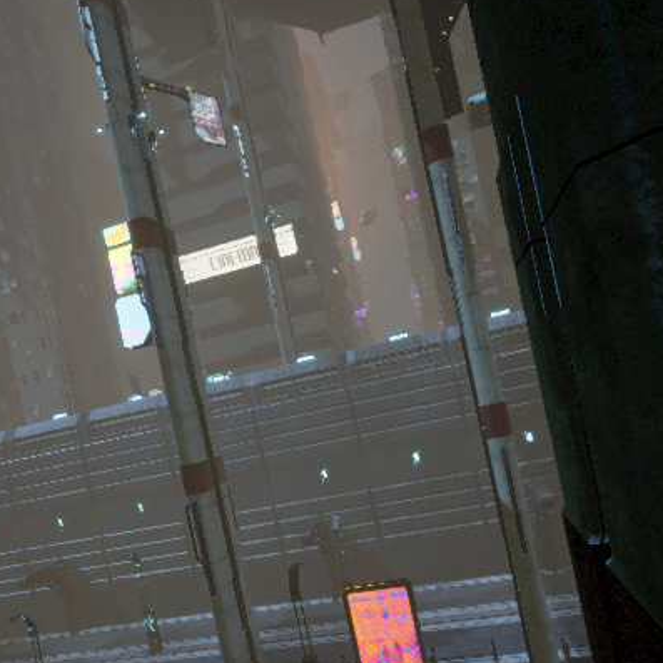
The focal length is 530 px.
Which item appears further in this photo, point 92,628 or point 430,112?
point 92,628

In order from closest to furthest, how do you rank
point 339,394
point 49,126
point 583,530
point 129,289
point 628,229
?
point 628,229 → point 583,530 → point 129,289 → point 339,394 → point 49,126

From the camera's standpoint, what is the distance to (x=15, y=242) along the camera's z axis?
174ft

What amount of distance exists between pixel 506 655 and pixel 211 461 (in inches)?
551

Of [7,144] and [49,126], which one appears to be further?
[49,126]

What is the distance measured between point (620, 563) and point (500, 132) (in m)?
2.79

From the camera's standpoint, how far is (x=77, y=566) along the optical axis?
109 feet

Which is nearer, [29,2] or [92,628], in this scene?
[92,628]

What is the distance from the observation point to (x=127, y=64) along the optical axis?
70.8 ft

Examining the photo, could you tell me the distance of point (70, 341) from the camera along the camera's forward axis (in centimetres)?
5691

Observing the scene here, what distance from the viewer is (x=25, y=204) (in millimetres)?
53423

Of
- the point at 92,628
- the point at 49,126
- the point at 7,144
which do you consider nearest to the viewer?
the point at 92,628

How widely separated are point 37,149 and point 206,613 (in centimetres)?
5247

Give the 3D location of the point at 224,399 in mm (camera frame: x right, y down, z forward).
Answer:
(-6637, 4431, 32848)

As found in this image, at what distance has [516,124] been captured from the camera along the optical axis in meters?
3.34

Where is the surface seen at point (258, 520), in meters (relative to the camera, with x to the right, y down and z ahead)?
(-4.45, 11.53, 31.02)

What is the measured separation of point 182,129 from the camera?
4723 cm

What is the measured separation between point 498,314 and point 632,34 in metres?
30.5

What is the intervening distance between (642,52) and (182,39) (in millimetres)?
49276

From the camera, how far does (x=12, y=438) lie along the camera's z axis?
35887 millimetres

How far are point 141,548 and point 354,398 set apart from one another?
55.4 feet

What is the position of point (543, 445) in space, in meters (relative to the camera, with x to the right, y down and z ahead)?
(11.46, 6.28, 28.31)

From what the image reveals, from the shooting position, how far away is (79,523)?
33723 mm
